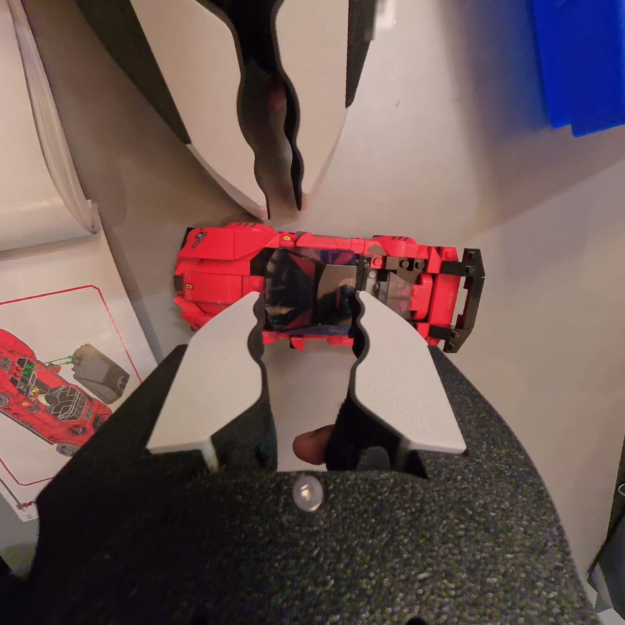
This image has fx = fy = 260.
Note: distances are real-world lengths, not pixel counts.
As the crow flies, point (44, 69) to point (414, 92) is 19.7 centimeters.
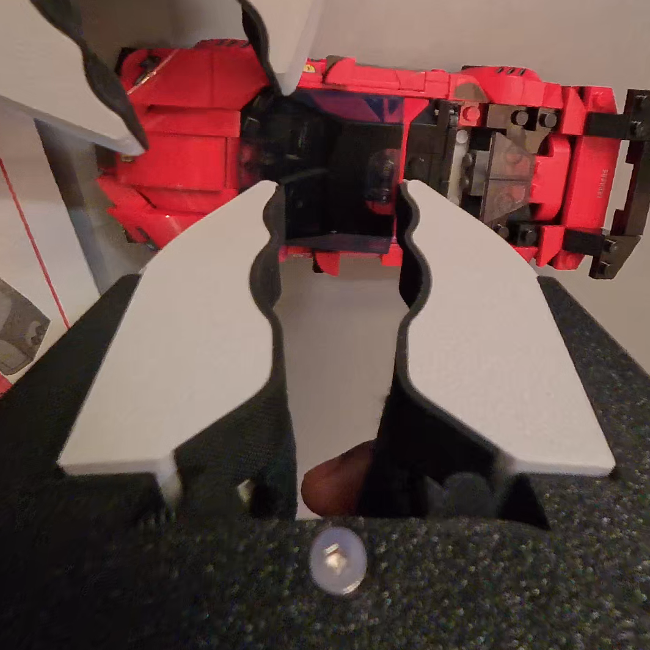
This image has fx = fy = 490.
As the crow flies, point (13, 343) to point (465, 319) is 16.6 centimeters.
